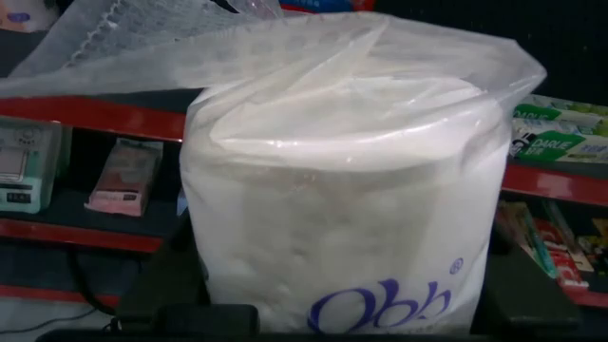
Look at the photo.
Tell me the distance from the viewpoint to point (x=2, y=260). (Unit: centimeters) 96.3cm
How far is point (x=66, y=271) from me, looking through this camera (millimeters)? 980mm
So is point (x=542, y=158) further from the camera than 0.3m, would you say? yes
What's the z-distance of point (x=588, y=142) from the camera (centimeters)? 43.0cm
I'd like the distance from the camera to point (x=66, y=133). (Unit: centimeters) 73.2cm
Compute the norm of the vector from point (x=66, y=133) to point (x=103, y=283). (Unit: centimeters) 52.6cm
